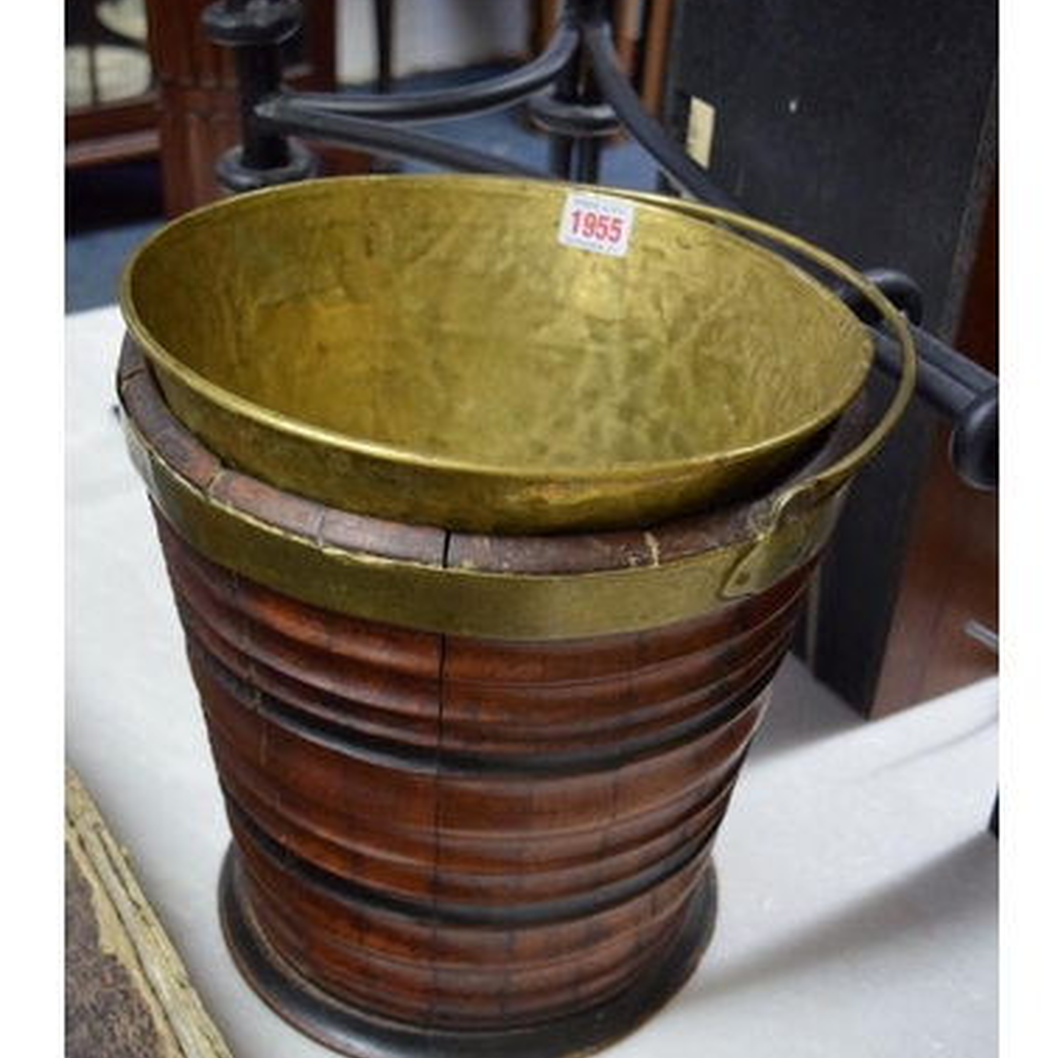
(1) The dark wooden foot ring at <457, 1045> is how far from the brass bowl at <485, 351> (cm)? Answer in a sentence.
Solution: The direct distance between the brass bowl at <485, 351> and the dark wooden foot ring at <457, 1045> works out to 34.4 cm.
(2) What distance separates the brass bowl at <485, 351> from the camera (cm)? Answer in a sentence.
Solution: From where the picture was taken, the brass bowl at <485, 351> is about 107.6 cm away.
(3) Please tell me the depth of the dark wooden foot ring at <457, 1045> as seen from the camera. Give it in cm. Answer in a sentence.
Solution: From the viewpoint of this photo, the dark wooden foot ring at <457, 1045> is 103.2 cm away.
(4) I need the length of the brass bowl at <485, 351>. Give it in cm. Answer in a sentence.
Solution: The estimate for the length of the brass bowl at <485, 351> is 34.8 cm.
